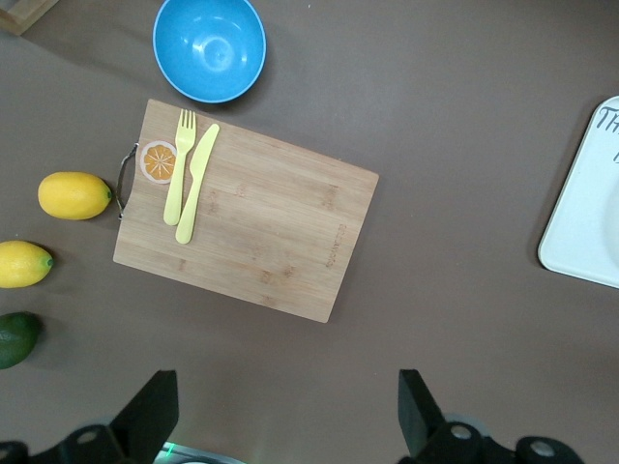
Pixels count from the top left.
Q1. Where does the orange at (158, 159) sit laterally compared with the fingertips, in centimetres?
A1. 19.9 cm to the left, approximately.

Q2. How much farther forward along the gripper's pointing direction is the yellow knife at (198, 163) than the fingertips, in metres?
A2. 0.357 m from the fingertips.

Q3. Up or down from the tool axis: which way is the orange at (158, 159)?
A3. For pointing at the orange at (158, 159), the required vertical shift in the end effector's frame is up.

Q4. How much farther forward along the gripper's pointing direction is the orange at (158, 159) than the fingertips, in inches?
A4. Roughly 13.9 in ahead of the tips.

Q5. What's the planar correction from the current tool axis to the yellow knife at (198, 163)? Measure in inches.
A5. The gripper should go 5.7 in to the left and 5.1 in up.

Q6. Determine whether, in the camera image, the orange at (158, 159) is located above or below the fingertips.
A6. In the camera image, the orange at (158, 159) is above the fingertips.

